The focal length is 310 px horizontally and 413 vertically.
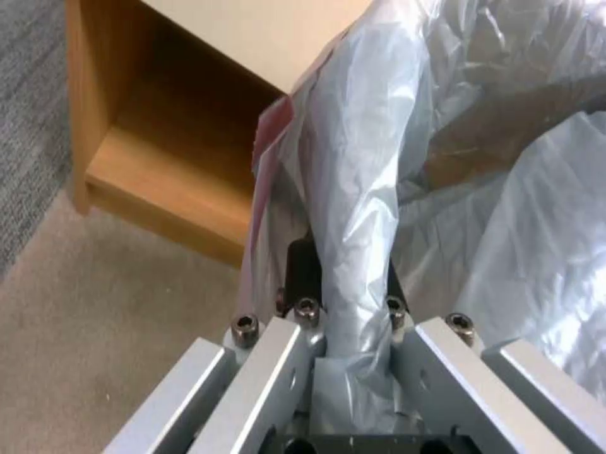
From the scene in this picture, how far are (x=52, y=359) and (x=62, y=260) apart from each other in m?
0.10

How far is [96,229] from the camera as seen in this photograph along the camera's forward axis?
423 mm

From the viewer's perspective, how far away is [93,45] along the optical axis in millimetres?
301

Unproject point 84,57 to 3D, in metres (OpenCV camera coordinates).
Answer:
(-0.210, -0.122, 0.291)

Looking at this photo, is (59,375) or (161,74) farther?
(161,74)

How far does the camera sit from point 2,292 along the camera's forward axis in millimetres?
347

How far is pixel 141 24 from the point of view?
420mm

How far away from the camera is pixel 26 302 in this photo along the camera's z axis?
0.35 metres

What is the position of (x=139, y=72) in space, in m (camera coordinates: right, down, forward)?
(-0.255, -0.182, 0.476)

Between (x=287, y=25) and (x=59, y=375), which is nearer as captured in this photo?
(x=287, y=25)

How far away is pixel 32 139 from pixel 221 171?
0.26 meters

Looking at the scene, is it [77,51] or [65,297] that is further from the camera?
[65,297]

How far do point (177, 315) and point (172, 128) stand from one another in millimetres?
211

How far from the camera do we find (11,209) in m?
0.39

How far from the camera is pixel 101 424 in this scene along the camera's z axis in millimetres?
339

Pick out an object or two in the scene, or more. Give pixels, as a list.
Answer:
- pink-red band (271, 126)

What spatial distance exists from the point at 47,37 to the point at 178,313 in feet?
1.38

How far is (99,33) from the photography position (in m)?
0.31
